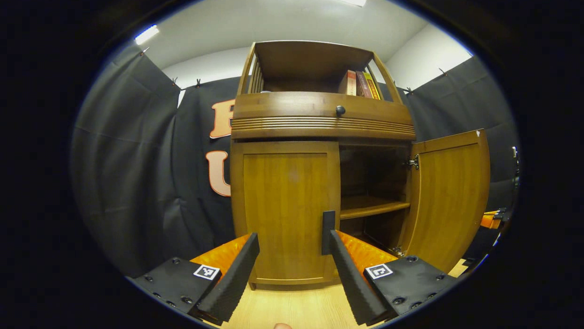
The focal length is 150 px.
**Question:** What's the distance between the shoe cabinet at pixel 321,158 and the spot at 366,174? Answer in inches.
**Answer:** 18.1in.

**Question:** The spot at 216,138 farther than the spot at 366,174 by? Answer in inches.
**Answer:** 7.3in.

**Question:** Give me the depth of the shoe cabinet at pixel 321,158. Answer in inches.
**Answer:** 14.9in.

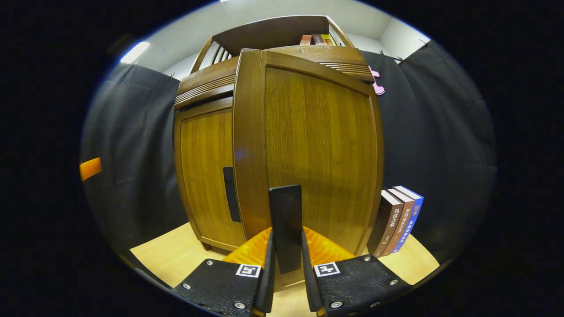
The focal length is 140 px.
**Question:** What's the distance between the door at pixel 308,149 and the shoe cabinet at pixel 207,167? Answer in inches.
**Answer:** 12.3in.

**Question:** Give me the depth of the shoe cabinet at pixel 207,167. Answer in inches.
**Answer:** 14.1in.

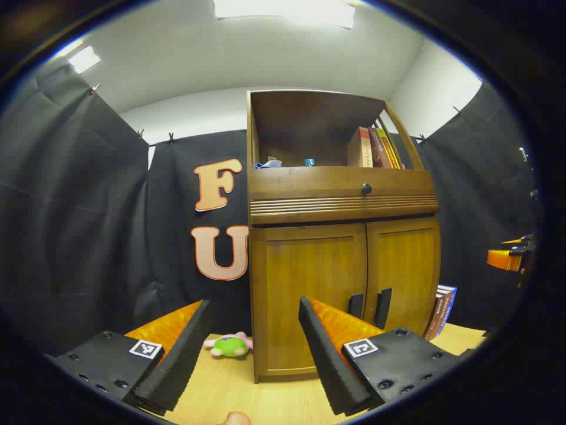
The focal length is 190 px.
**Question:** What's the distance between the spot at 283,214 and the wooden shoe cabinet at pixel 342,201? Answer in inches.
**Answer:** 5.9in.

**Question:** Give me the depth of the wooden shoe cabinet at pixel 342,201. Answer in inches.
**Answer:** 17.5in.

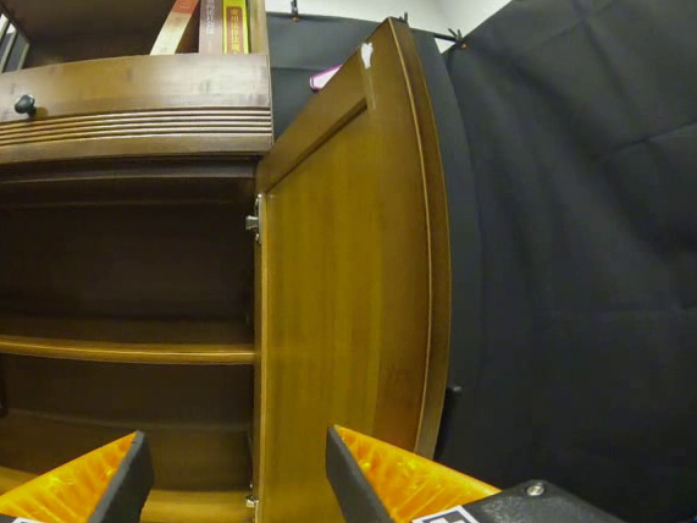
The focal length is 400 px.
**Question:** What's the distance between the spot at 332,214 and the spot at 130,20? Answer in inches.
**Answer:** 33.4in.

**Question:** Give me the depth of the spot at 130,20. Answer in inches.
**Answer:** 24.6in.

